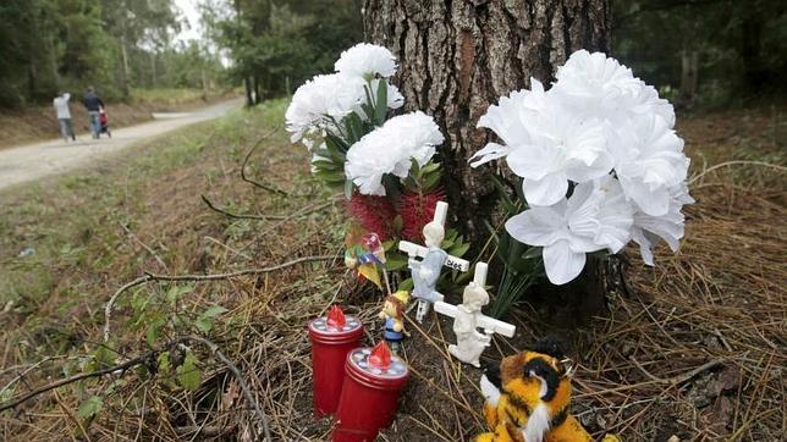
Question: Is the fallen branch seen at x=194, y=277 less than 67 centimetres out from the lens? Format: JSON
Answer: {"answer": false}

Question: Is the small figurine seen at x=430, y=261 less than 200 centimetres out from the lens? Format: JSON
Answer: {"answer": true}

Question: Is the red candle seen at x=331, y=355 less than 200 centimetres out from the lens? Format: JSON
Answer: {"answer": true}

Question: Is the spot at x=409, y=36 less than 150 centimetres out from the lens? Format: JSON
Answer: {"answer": true}

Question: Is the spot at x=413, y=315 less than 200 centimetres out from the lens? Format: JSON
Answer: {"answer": true}

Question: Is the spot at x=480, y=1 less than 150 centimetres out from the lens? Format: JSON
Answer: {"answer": true}

